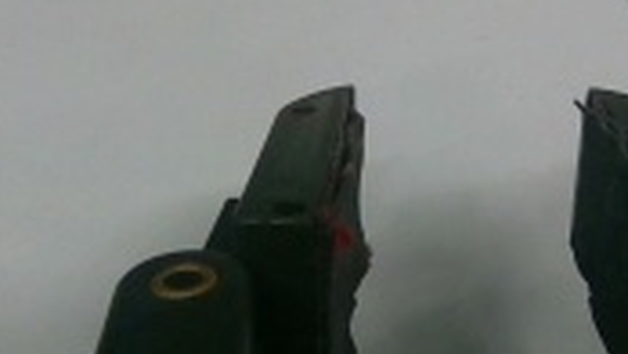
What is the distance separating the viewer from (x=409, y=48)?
15.5 centimetres

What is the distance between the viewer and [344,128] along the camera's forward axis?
88 mm

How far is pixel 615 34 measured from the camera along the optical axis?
153 millimetres

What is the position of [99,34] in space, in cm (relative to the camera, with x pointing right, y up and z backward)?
(-4.4, 3.0, -16.5)

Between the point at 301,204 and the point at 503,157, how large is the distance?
0.07m

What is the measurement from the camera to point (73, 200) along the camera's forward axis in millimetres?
142

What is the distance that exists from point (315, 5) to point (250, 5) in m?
0.01

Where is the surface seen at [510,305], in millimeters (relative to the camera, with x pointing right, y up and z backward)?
(31, -20, -122)

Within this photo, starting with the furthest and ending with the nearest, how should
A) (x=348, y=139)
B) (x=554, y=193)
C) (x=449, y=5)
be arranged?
1. (x=449, y=5)
2. (x=554, y=193)
3. (x=348, y=139)

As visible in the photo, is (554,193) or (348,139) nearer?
(348,139)

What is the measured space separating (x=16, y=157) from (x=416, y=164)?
0.239 feet

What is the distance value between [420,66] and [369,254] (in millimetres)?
43

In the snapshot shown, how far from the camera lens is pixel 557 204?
0.433 ft

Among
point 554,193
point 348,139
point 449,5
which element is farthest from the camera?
point 449,5

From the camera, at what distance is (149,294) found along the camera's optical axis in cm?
6.8

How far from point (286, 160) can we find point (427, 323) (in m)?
0.05

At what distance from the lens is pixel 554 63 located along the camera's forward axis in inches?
5.89

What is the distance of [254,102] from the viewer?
15.1cm

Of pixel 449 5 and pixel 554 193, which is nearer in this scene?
pixel 554 193

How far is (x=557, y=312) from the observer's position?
4.76 inches

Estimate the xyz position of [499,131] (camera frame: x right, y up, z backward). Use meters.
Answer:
(0.034, 0.008, -0.141)

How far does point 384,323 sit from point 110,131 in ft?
0.21

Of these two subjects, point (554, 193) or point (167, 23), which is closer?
point (554, 193)
